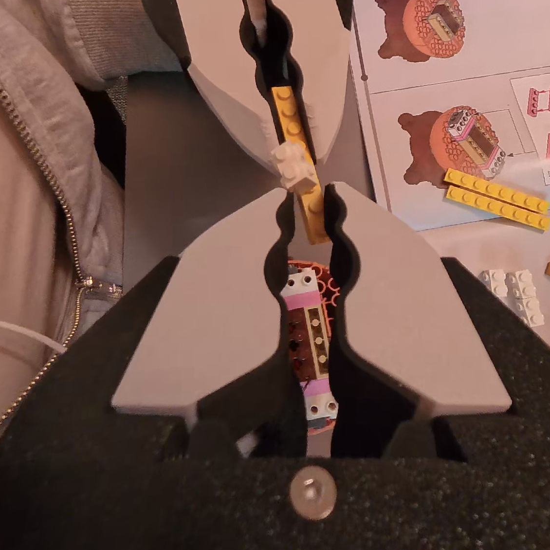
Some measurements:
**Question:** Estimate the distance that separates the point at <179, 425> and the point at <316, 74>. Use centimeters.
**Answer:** ~12.5 centimeters

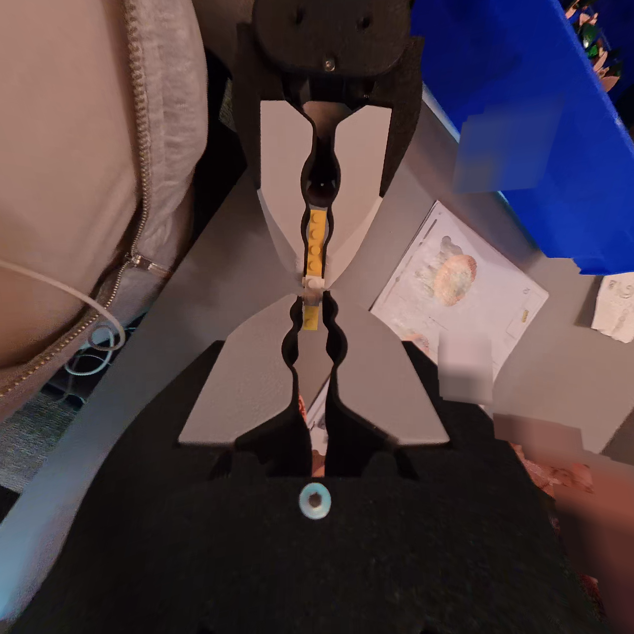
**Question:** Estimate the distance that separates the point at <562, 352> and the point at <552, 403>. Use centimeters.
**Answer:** ~6.6 centimeters

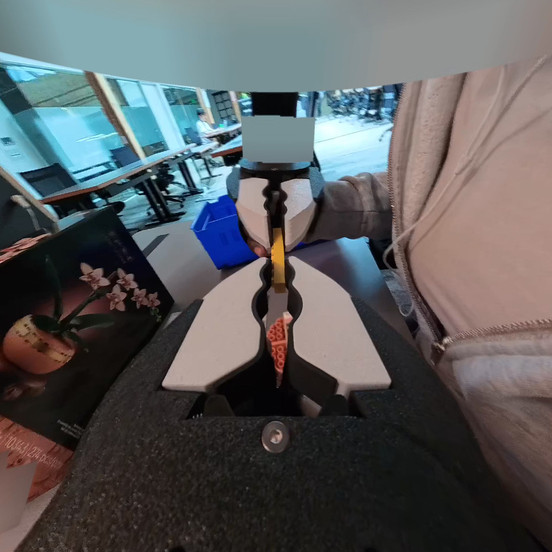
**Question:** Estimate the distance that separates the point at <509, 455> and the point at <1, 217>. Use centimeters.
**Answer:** ~58.2 centimeters

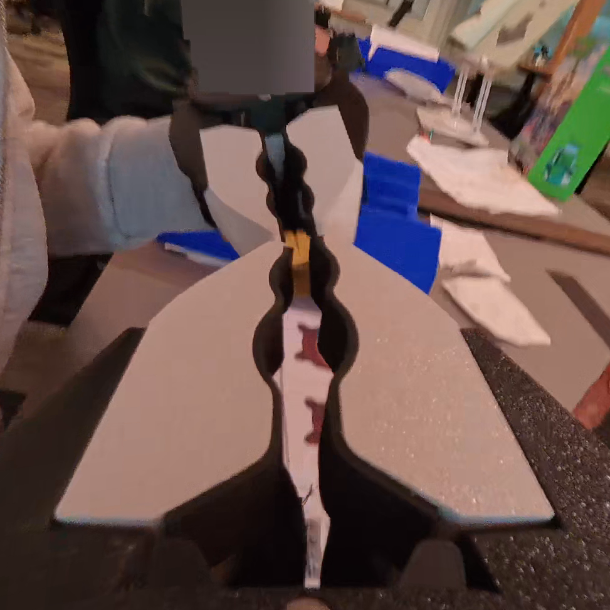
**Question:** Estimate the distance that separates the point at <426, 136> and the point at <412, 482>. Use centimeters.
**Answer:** ~107.1 centimeters

